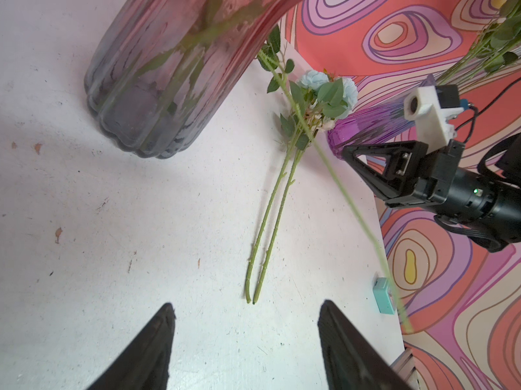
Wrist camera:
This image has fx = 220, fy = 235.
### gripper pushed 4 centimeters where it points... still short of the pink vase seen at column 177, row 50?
Yes.

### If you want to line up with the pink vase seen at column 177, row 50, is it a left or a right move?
left

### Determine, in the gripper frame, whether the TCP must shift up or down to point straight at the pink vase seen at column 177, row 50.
Up.

